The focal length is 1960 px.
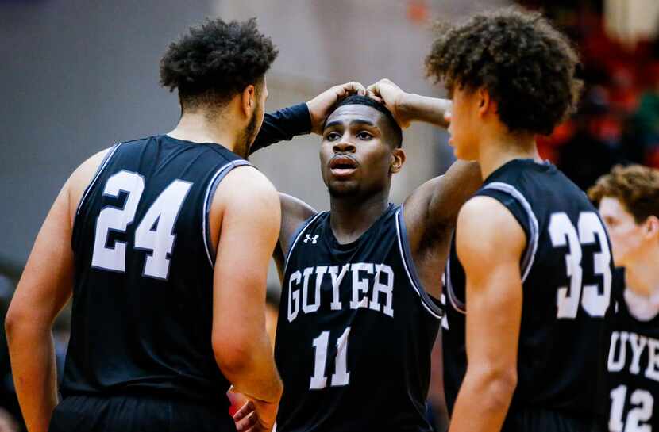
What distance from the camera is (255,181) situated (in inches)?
292

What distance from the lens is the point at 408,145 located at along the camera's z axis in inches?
862

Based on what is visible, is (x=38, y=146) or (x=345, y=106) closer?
(x=345, y=106)

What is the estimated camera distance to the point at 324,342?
348 inches

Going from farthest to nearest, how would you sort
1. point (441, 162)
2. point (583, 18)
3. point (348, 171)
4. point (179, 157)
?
1. point (583, 18)
2. point (441, 162)
3. point (348, 171)
4. point (179, 157)

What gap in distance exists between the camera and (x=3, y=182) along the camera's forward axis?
17656mm

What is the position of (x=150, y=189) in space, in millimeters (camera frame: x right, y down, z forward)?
(-676, -102, 7398)

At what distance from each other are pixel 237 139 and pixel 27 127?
1008cm

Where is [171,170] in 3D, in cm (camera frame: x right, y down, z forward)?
(-60, -17, 746)

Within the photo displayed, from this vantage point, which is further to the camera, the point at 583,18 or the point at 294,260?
the point at 583,18

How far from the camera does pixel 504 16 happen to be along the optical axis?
6988 millimetres

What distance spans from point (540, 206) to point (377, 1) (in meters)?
15.3

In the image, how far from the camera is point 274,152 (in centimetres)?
1930

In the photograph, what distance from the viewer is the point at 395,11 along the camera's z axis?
22031 millimetres

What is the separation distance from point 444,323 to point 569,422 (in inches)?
29.5

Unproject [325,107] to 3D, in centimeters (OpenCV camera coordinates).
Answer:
(-2, -56, 1011)

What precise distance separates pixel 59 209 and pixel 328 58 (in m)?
13.0

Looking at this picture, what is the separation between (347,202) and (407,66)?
12794mm

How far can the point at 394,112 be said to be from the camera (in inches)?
382

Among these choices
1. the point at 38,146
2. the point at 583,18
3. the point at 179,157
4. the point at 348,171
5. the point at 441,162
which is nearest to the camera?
the point at 179,157

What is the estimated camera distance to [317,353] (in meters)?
8.83

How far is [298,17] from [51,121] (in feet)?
10.5

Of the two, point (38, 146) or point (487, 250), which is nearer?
point (487, 250)
